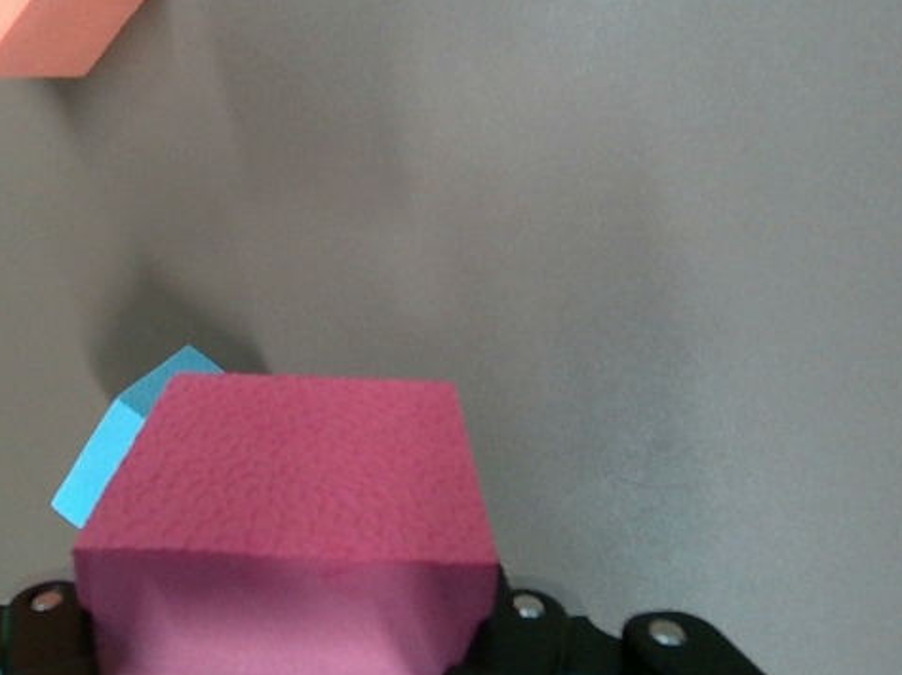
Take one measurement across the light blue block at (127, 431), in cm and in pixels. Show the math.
Real span ≈ 8.3 cm
Edges: (56, 511), (199, 350)
Span in the image = √((199 − 56)² + (511 − 350)²) = 215 px
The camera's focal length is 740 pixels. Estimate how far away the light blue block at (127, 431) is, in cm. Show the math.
Depth = focal length × real span / span in the image = 740 × 8.3 / 215 = 28.6 cm
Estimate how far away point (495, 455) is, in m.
0.30
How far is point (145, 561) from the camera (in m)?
0.10
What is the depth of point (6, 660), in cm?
9.7
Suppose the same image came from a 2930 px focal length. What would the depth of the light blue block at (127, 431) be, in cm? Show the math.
Depth = focal length × real span / span in the image = 2930 × 8.3 / 215 = 113.1 cm
